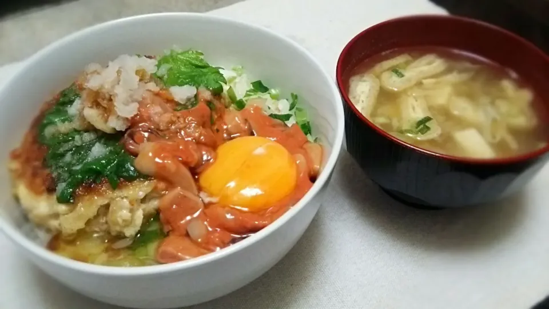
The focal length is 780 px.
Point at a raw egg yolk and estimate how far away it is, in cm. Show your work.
Location: (250, 174)
Edge pixels: (198, 181), (295, 167)
Apparent size = √((295 − 198)² + (181 − 167)²) = 98 px
True size ≈ 4.0 cm
Distance from the camera = focal length × true size ÷ apparent size = 780 × 4.0 ÷ 98 = 31.8 cm
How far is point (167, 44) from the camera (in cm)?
38.5
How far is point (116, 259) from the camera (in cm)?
30.4
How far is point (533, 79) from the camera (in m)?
0.38
